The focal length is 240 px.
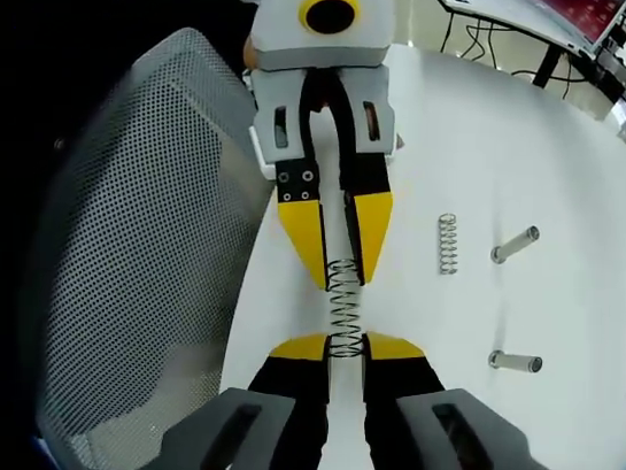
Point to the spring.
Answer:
(344, 301)

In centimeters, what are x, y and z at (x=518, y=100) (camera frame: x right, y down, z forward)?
(32.6, -21.8, 23.9)

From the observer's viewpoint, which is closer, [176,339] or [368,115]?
[368,115]

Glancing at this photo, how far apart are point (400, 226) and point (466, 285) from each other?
0.078 meters

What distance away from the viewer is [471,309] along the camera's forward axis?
0.534 feet

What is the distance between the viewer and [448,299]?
170mm

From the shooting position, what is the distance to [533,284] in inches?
6.11

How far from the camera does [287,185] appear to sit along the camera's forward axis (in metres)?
0.119

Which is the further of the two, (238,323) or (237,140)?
(237,140)

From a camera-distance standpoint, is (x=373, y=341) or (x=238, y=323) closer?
(x=373, y=341)

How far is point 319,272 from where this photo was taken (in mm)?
121

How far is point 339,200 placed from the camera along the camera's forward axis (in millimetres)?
217

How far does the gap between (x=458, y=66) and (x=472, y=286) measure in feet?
1.194

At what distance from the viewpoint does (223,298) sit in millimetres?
238

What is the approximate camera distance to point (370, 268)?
0.122 m

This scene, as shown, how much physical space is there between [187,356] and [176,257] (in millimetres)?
95

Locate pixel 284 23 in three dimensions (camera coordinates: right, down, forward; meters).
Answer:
(-0.017, -0.100, 0.082)

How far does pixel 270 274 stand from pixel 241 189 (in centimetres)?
10.0
